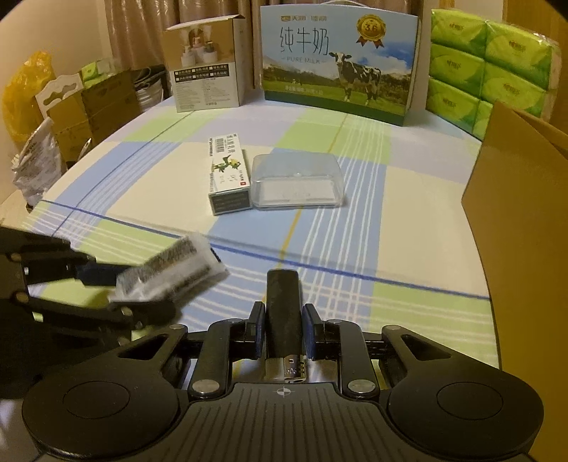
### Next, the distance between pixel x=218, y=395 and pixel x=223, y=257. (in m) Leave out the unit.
0.163

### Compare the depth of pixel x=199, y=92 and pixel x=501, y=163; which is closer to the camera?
pixel x=501, y=163

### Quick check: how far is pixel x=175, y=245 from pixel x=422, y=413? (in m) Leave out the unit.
0.194

